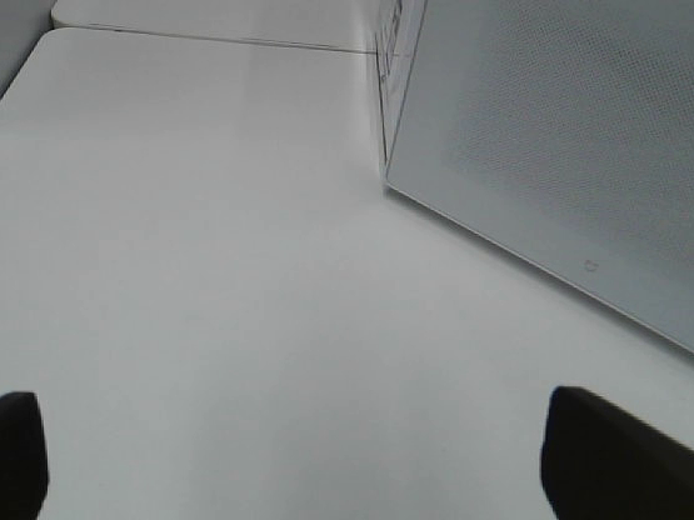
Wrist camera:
gripper advance to level with the microwave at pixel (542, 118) (cm) = 29.0
L/R of the microwave w.r.t. gripper = right
